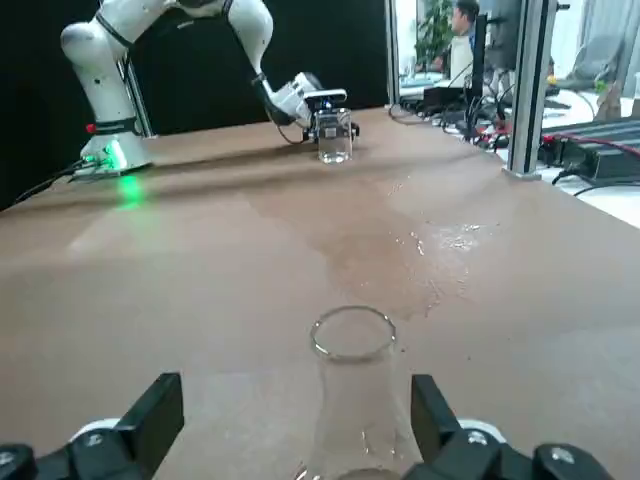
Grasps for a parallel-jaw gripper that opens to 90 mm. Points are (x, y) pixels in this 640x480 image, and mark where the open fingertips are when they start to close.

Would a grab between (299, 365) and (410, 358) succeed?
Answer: Yes

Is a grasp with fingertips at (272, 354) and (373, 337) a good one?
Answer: No

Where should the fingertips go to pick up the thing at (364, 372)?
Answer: [[302, 364], [406, 356]]

